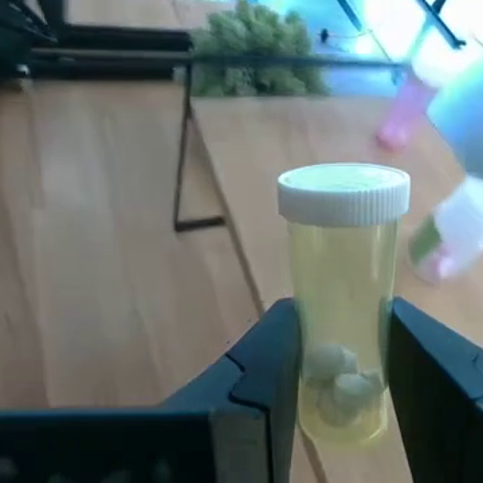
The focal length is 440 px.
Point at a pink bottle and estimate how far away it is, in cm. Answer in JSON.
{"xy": [417, 91], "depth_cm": 29.1}
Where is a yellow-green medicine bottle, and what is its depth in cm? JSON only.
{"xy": [345, 199], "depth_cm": 7.9}
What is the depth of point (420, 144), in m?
0.335
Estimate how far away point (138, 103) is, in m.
0.475
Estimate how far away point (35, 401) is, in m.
0.292
